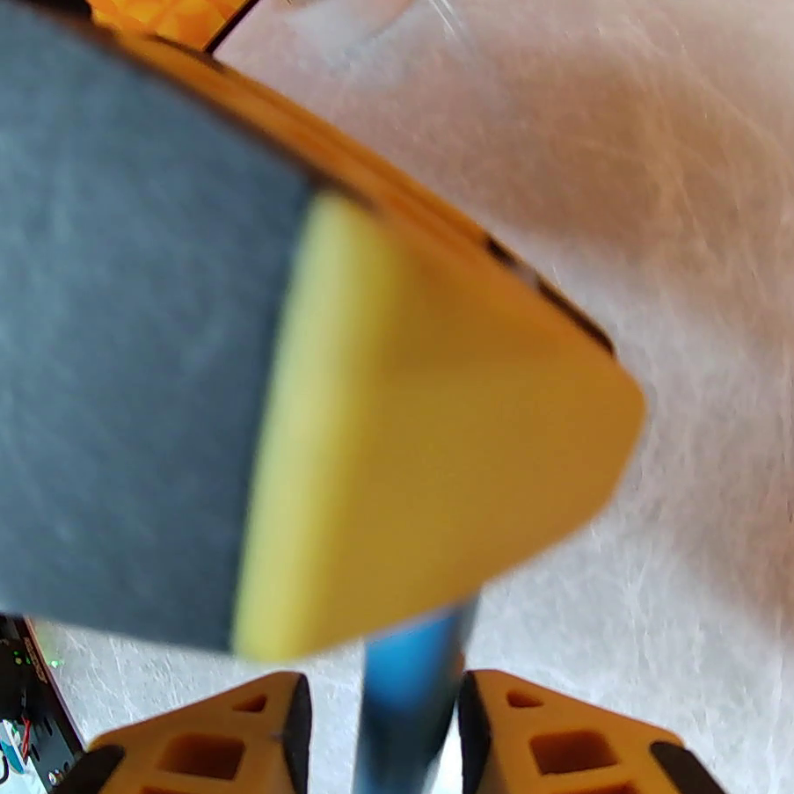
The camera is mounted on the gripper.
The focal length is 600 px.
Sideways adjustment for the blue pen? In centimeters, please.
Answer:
Right by 0.4 cm
